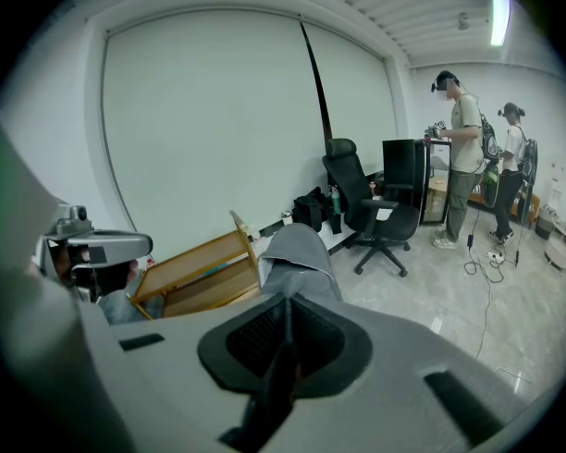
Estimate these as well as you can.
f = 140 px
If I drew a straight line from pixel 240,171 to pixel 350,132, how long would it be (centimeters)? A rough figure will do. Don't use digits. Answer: One hundred twenty-seven centimetres.
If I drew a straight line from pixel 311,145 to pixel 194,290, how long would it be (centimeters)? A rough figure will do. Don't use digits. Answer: One hundred forty-nine centimetres.
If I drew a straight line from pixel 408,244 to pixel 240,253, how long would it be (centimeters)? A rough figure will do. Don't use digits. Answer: One hundred fifty-five centimetres.
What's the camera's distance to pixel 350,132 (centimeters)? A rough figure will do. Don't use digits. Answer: One hundred twenty-six centimetres.
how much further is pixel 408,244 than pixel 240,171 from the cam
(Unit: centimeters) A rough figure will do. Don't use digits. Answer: Sixteen centimetres.
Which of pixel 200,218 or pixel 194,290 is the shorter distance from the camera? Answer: Pixel 194,290.
